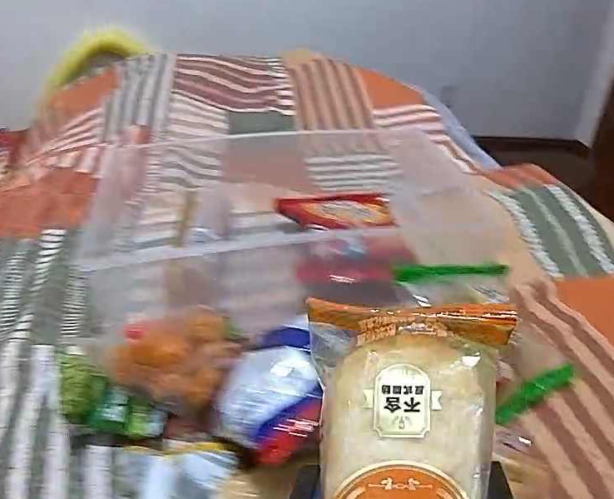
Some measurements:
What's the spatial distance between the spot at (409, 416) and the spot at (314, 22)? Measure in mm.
1747 mm
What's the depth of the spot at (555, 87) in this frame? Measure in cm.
209.7 cm
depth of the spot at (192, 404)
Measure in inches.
9.3 in
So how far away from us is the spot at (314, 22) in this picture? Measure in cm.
164.5 cm
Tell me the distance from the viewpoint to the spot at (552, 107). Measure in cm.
216.8 cm
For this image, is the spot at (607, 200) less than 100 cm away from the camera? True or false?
false
